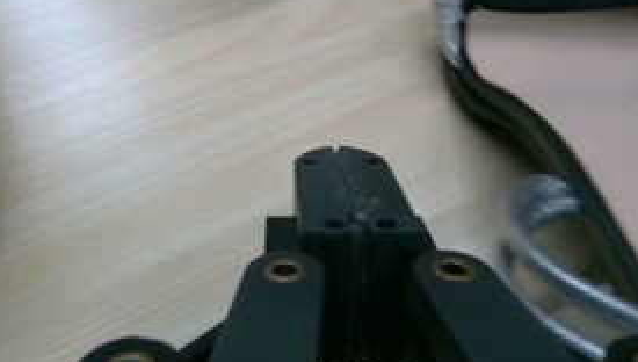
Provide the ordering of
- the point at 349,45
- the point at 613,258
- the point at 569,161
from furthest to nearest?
the point at 349,45 > the point at 569,161 > the point at 613,258

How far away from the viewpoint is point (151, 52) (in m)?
0.219

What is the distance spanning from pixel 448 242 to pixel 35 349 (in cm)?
11.9

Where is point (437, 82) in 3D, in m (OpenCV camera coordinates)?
(0.048, -0.040, 0.206)

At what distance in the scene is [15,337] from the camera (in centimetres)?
13.3

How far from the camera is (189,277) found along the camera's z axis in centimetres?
14.6

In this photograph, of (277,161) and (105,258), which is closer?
(105,258)

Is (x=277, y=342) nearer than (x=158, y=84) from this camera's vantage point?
Yes

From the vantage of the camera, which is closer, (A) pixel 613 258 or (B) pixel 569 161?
(A) pixel 613 258

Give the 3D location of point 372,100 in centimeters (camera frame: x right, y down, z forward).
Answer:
(2.1, -3.2, 19.8)

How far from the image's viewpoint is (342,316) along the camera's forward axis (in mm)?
79

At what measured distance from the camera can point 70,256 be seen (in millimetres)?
150

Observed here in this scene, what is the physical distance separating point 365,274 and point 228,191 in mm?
97

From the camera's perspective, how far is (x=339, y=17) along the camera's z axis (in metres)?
0.239

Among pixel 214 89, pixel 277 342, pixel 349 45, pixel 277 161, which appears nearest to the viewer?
pixel 277 342

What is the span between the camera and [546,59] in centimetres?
19.0

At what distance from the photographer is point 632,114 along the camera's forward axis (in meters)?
0.165

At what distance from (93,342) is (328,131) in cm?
10.3

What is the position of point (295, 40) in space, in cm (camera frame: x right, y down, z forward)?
(-1.1, -6.4, 22.6)

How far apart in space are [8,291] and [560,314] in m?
0.149

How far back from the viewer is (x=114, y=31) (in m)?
0.230

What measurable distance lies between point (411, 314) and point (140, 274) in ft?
0.328

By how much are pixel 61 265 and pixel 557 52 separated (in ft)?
0.620
